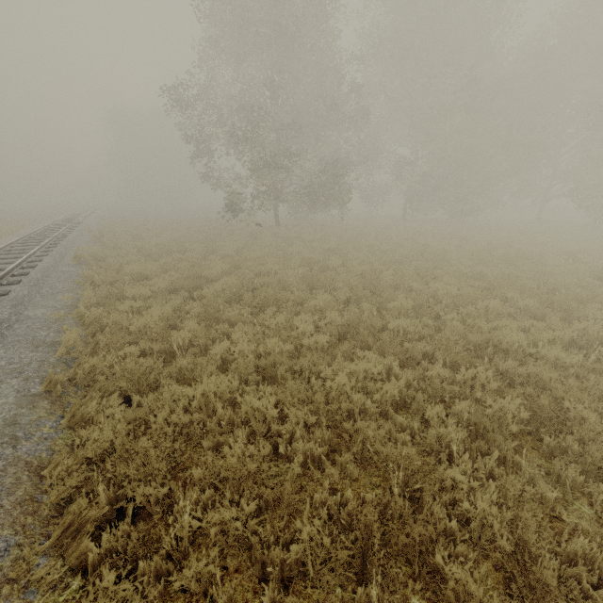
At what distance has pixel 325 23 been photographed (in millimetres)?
18578

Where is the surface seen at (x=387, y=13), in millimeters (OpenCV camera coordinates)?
(6970, -23271, 24375)

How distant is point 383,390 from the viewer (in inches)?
179

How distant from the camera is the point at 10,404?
166 inches

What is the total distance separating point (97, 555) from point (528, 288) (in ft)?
36.5

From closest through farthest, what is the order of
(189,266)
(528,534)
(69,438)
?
(528,534), (69,438), (189,266)

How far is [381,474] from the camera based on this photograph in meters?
3.80

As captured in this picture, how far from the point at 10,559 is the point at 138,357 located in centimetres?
385

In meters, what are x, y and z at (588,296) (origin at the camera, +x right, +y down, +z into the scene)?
(8.45, -0.15, 8.88)

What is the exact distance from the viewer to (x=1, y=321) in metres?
6.64

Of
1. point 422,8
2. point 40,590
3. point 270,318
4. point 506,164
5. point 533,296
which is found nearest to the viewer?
point 40,590

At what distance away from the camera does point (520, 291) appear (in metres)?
9.19

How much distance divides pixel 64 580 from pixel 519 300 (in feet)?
33.3

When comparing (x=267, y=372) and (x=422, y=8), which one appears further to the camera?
(x=422, y=8)

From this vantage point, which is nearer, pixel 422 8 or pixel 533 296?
pixel 533 296

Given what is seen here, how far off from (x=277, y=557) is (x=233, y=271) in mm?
10157

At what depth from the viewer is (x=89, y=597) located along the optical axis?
2416 millimetres

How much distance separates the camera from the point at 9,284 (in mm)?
9016

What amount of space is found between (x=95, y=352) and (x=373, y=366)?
5.62m

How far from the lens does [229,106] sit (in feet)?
73.7

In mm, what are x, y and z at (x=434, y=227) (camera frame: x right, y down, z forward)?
(11400, -6324, 25781)

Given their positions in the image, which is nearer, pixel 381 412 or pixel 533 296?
pixel 381 412

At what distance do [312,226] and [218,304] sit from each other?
57.9 feet
